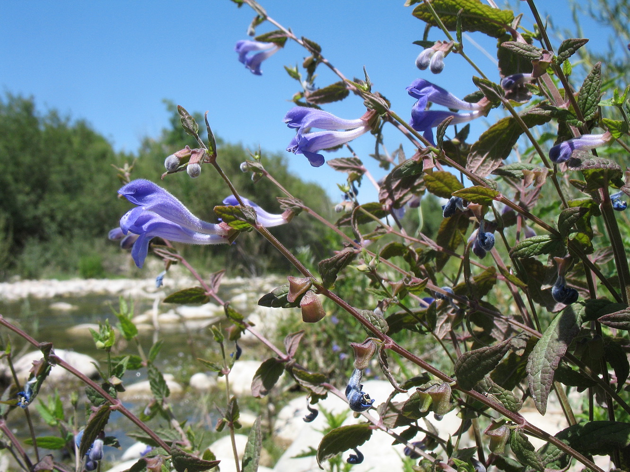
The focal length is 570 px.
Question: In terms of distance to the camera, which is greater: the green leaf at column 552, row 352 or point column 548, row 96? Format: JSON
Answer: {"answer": "point column 548, row 96"}

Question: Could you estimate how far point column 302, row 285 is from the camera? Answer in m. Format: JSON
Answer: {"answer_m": 0.132}

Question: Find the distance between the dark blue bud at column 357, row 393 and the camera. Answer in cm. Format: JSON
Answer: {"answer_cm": 14.1}

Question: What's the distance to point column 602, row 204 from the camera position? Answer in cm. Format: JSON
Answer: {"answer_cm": 14.9}

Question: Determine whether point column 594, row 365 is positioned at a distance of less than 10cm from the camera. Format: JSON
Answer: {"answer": false}

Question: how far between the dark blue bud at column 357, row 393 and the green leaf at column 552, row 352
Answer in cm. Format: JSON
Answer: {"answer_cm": 4.7}

